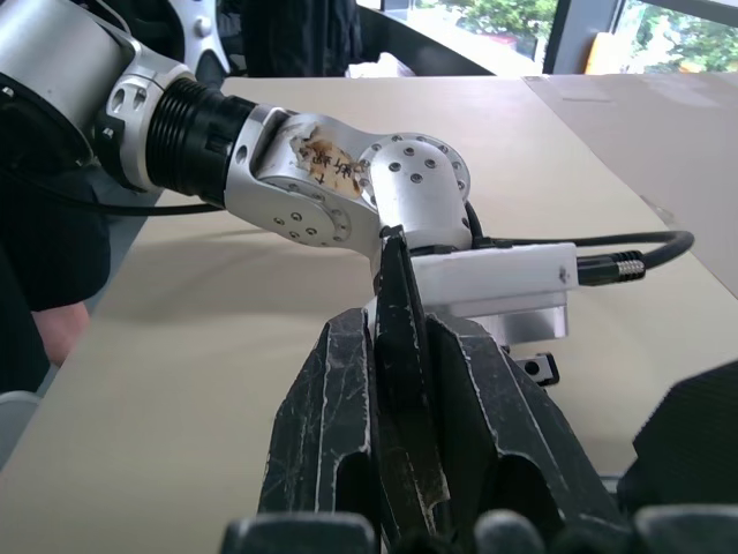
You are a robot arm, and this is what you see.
Distance of the spot at (678, 221) from camera < 50 centimeters? yes
Estimate the distance between the camera and the spot at (405, 411). (in centimetres) Reply in plain English. It's 7.8 centimeters away.
Going by depth from the camera, is the spot at (225, 99) the nearer one relative to the spot at (521, 166)? yes
